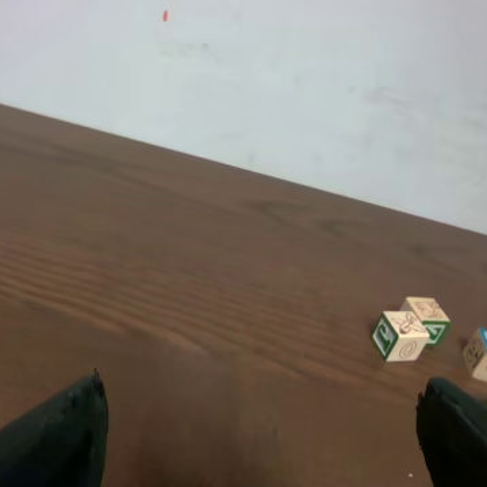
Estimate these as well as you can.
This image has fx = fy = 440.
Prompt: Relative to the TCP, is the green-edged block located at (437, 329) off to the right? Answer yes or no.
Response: yes

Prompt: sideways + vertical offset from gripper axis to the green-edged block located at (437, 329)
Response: right by 5.7in / down by 6.1in

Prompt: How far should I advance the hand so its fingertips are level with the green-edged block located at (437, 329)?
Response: about 9.0in

